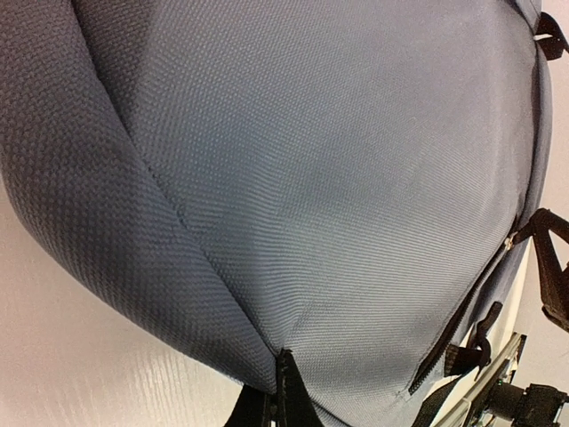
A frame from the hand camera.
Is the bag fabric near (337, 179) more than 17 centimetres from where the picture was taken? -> no
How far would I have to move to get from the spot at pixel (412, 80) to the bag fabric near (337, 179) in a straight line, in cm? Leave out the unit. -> 6.3
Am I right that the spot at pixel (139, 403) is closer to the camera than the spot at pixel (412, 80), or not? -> yes
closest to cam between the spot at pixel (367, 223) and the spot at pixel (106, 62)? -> spot at pixel (106, 62)
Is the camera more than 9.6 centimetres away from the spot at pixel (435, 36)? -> yes
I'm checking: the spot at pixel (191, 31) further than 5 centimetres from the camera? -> yes
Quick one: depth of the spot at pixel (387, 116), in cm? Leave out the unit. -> 11.4
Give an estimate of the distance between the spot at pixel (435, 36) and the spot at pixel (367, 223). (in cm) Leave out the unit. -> 10.2
